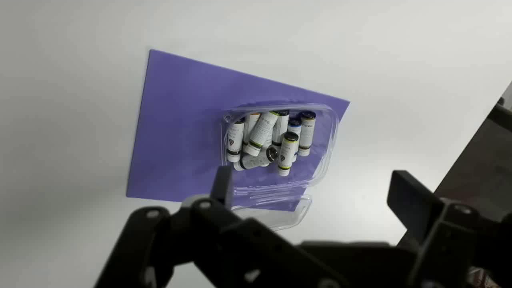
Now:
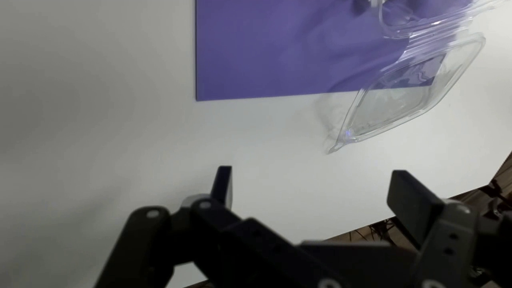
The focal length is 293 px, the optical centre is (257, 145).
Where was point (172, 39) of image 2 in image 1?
[117, 165]
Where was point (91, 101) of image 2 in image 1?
[65, 186]
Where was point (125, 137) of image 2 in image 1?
[80, 206]
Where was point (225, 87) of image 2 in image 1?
[146, 190]
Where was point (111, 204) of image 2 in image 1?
[61, 240]
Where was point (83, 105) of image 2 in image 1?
[60, 187]
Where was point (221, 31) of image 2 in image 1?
[146, 165]
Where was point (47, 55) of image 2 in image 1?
[48, 164]
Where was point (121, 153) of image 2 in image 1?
[75, 213]
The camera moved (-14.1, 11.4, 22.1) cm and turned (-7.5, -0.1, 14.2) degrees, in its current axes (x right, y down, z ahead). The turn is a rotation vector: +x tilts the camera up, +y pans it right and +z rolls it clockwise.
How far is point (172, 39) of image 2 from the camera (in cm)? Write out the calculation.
Match in image 1: (117, 165)
Lens distortion: small
With the camera's turn undone = (117, 165) rotated by (7.5, 0.1, -14.2) degrees = (123, 160)
Shift in y = 160 − 39 = 121 px
Pixels from centre = 160 − 145 = 15 px
Depth = (focal length × move down − pixels from centre × move ahead) / shift = (293 × 11.4 − 15 × 22.1) / 121 = (3340.2 − 331.5) / 121 = 3008.7 / 121 = 24.9 cm
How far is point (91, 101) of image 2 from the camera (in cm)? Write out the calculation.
Match in image 1: (65, 186)
Lens distortion: small
With the camera's turn undone = (65, 186) rotated by (7.5, 0.1, -14.2) degrees = (80, 192)
Shift in y = 192 − 101 = 91 px
Pixels from centre = 192 − 145 = 47 px
Depth = (focal length × move down − pixels from centre × move ahead) / shift = (293 × 11.4 − 47 × 22.1) / 91 = (3340.2 − 1038.7) / 91 = 2301.5 / 91 = 25.3 cm
